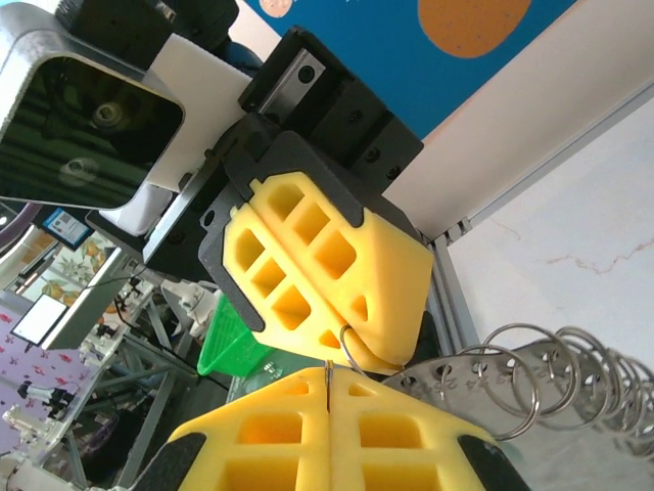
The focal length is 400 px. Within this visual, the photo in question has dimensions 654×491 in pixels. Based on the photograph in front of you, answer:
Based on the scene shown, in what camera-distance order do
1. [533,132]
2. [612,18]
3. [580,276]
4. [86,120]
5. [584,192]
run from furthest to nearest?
[533,132]
[612,18]
[584,192]
[580,276]
[86,120]

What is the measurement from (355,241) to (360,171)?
6.1cm

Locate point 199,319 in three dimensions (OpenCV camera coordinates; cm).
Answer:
(-42.7, 25.3, 136.8)

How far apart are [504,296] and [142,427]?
3.563m

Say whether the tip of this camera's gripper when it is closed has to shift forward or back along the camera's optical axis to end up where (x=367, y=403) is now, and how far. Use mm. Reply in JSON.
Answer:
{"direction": "back", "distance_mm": 20}

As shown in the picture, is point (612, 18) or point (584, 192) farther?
point (612, 18)

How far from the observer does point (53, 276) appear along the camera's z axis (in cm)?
397.6

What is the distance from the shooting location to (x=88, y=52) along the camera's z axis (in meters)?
0.092

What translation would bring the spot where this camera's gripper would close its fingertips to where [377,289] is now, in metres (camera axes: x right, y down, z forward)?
(0.012, -0.023, 0.006)

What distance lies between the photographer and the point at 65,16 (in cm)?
9.0

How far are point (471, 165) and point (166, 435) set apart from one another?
3627 mm

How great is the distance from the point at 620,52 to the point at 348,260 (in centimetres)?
68.6

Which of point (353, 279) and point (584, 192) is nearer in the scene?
point (353, 279)

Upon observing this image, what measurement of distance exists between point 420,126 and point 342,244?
1.908ft

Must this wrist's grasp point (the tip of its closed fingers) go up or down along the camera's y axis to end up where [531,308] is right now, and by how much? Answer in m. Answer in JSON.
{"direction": "down", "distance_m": 0.038}

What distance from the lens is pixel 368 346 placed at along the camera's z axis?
0.325ft

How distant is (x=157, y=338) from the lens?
11.963 ft

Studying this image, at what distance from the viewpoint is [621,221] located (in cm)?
43.4

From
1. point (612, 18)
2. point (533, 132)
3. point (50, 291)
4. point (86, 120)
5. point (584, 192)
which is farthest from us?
point (50, 291)

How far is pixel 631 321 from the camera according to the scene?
0.367 metres

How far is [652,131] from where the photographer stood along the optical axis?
47.6 cm

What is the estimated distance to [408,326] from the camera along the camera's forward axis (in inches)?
4.17

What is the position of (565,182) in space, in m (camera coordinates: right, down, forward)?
(0.322, -0.084, 0.534)

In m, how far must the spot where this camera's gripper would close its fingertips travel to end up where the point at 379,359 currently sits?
0.014

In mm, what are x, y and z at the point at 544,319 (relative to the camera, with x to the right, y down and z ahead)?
(240, 81, 436)

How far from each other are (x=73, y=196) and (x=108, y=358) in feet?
11.431

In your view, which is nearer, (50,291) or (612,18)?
(612,18)
